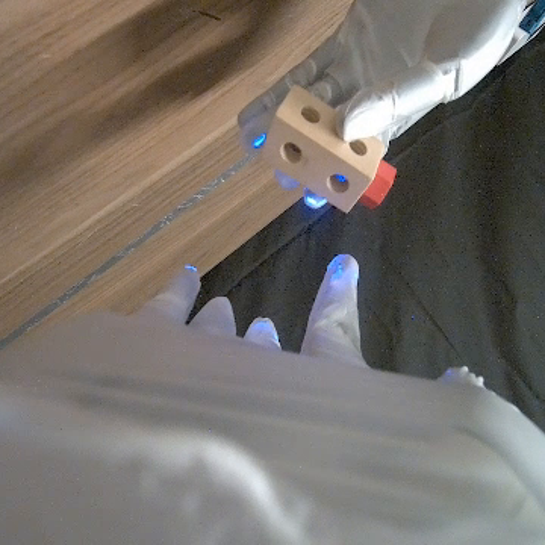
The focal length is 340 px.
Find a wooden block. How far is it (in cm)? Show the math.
Position in the image: (330, 164)
Opposite edges: (274, 117), (369, 181)
Size in pixels = sqrt((369 - 274)**2 + (181 - 117)**2) = 115 px
Actual size ~ 6.0 cm
Depth = focal length * actual size / size in pixels = 340 * 6.0 / 115 = 17.7 cm
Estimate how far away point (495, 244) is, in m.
0.748
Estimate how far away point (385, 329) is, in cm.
68.4
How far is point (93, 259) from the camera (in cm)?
37.9
